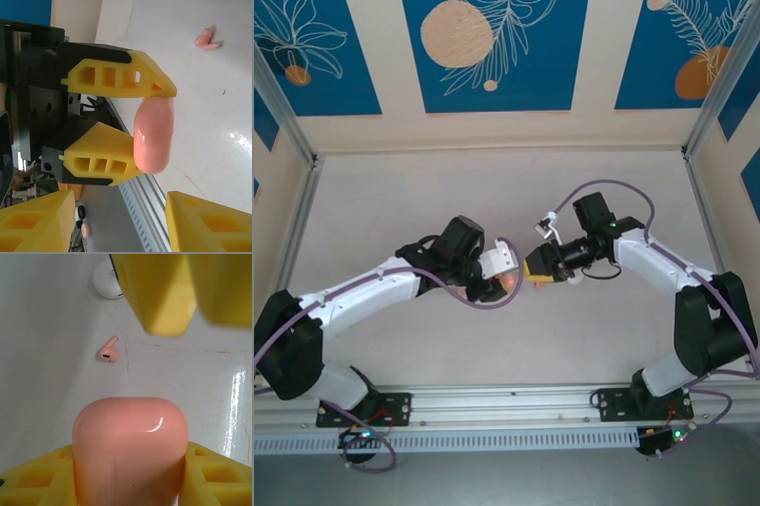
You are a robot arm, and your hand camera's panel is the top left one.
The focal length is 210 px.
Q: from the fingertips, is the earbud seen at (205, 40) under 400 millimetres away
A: Yes.
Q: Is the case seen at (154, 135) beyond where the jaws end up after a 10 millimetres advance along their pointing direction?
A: Yes.
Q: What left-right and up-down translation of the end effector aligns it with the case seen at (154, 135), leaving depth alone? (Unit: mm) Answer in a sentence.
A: You'd go 17 millimetres to the right and 20 millimetres up.
